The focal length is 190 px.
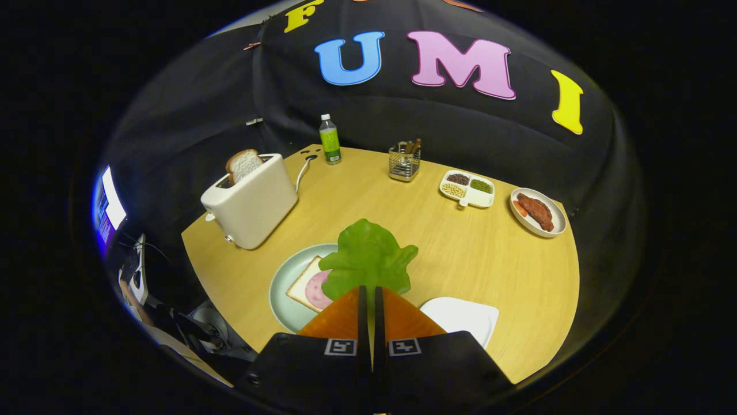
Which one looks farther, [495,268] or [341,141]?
[341,141]

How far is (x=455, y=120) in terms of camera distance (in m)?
0.523

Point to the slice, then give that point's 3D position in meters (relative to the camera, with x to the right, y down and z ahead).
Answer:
(308,285), at (-0.105, 0.129, 0.269)

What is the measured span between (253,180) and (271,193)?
66 millimetres

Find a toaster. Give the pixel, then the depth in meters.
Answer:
[251, 200], 0.333 meters

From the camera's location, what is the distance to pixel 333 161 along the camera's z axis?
0.667 meters

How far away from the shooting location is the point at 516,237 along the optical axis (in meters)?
0.346

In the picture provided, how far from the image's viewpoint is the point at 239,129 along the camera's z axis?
2.433 ft

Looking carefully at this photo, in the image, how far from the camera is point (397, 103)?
0.569m

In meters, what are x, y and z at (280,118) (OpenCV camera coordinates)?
(-0.518, -0.616, 0.824)

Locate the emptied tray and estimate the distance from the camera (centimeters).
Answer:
[463,317], 23.6 centimeters

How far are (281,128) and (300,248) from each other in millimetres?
885

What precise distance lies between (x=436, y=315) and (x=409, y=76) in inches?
29.88

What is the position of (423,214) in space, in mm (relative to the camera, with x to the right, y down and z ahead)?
(119, -3, 445)

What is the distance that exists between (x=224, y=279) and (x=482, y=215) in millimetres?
650

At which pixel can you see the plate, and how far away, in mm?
[285, 308], 253 mm

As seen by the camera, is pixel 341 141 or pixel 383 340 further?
pixel 341 141

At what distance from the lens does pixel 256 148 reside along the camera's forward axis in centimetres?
88.8

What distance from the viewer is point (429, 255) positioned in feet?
1.154

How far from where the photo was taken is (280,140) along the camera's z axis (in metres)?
0.943

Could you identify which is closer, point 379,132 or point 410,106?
point 410,106

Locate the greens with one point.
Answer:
(368, 259)
